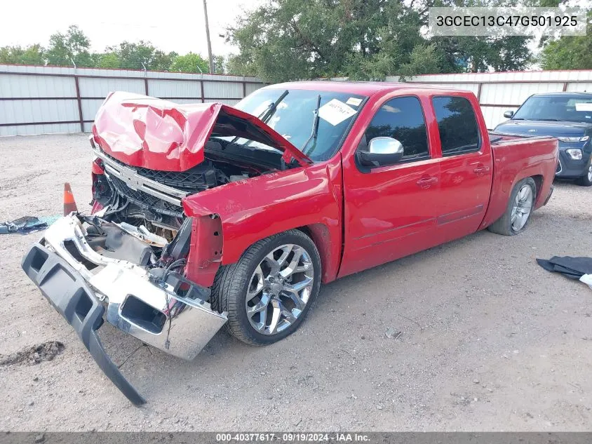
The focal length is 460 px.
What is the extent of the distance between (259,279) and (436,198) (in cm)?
201

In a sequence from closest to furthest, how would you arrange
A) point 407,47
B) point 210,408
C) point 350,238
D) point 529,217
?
point 210,408
point 350,238
point 529,217
point 407,47

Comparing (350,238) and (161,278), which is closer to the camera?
(161,278)

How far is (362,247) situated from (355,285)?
2.33 ft

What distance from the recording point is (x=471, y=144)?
4.65 meters

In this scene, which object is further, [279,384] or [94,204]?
[94,204]

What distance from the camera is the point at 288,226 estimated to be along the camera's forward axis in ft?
10.3

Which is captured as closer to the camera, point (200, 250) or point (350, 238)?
point (200, 250)

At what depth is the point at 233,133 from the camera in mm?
3108

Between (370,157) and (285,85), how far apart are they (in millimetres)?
1516

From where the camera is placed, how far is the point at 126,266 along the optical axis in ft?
9.31

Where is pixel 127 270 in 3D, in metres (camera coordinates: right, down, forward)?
(-1.03, 0.30, 2.81)

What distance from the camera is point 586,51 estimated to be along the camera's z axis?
86.7 ft

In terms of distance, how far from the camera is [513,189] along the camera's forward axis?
5.56 meters

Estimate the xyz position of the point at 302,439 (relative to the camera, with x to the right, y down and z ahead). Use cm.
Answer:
(4, 118, 248)

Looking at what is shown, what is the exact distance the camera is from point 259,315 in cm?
325

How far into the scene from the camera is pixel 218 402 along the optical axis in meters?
2.73

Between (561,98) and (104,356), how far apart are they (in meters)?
10.3

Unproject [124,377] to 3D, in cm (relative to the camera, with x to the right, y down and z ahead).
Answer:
(-105, 95, 280)

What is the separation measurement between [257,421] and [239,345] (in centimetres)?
77

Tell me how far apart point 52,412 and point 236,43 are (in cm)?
2717

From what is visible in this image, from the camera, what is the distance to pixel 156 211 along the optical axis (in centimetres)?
334

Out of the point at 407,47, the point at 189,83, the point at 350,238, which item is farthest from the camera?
the point at 407,47
